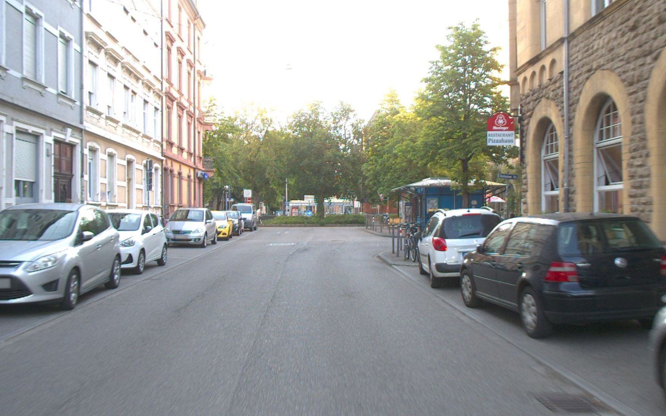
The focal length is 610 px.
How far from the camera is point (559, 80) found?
15574 mm

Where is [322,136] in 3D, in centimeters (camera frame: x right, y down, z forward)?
(-104, -671, 6042)

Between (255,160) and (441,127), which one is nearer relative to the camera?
(441,127)

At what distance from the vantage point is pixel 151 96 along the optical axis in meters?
34.2

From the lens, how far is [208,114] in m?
50.7

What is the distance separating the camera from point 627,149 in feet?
40.5

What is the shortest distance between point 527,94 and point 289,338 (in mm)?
13050

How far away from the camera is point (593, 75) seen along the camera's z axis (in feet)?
45.2

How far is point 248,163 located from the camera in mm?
64327

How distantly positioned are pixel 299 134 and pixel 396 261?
4858 cm

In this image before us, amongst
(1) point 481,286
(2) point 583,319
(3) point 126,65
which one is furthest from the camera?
(3) point 126,65

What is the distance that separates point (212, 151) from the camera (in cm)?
5404

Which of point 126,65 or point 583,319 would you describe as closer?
point 583,319

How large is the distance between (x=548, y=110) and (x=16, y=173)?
15.4 m

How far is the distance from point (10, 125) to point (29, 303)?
10.8m

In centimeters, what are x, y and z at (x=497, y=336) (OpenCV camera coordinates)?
(207, 154, 778)

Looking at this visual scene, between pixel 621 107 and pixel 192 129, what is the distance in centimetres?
3799

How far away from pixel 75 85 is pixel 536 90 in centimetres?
1634

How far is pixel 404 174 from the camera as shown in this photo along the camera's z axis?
46624 mm

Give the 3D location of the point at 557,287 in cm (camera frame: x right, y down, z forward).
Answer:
(258, 87, 711)

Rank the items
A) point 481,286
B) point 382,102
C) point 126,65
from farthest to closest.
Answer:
point 382,102, point 126,65, point 481,286

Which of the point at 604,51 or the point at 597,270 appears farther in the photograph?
the point at 604,51

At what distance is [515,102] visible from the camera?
19.9 meters
